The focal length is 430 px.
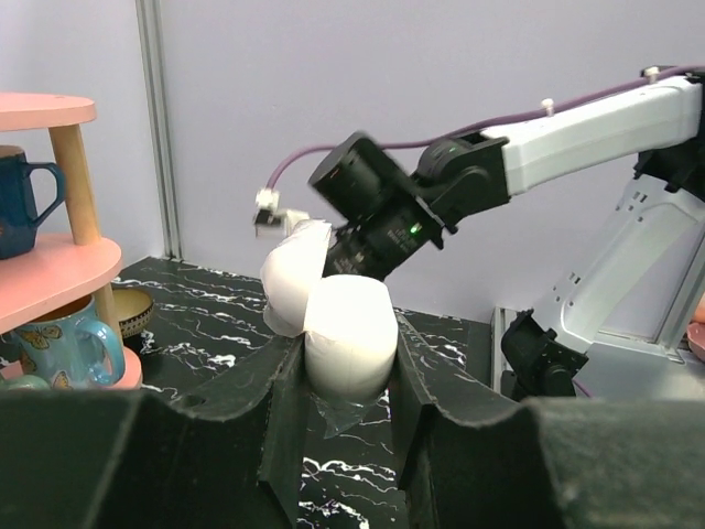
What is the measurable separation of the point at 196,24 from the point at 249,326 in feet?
1.875

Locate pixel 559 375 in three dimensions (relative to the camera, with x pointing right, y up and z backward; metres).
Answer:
(0.226, -0.118, -0.471)

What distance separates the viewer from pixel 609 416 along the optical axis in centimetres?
3.4

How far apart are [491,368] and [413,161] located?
38.3 cm

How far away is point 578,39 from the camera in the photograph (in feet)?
2.119

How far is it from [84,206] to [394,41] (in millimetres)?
539

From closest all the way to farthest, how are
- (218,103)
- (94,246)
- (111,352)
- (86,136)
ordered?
(111,352) < (94,246) < (86,136) < (218,103)

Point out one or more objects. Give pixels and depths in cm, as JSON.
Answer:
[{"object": "white glossy charging case", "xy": [350, 331], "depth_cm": 10.7}]

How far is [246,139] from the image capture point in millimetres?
856

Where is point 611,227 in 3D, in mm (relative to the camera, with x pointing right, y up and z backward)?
(273, 43, -450)

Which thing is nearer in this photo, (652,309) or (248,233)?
(652,309)

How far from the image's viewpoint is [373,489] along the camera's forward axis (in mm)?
461

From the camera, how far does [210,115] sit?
85.7cm

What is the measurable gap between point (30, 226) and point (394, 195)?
408mm

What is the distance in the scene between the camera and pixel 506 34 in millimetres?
668

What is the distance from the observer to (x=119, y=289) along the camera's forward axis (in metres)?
0.697

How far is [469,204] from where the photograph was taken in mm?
367

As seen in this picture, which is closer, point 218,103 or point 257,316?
point 257,316
